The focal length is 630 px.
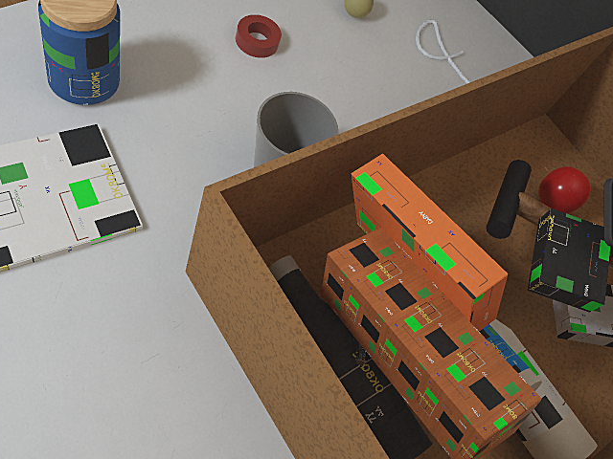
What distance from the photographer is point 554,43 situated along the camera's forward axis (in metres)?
0.962

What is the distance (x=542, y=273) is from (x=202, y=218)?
34.7 cm

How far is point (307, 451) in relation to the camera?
1.870ft

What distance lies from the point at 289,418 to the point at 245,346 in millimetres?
78

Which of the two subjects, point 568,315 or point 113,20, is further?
point 568,315

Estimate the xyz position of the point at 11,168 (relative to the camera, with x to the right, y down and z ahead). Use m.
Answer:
(-0.311, -0.064, 0.665)

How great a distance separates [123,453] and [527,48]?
830 mm

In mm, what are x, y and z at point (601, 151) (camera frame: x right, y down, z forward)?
(411, -109, 885)

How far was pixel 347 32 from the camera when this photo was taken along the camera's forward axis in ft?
3.003

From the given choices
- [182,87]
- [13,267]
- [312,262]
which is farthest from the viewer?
[182,87]

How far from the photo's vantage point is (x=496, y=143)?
2.888 ft

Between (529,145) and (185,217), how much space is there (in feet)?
1.639

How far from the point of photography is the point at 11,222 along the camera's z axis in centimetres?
63.7

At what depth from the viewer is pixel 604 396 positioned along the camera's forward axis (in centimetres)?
72.9

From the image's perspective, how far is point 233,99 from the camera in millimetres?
801

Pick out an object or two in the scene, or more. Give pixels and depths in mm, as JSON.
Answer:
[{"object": "box", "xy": [429, 239], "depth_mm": 543}]

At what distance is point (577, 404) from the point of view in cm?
71.5
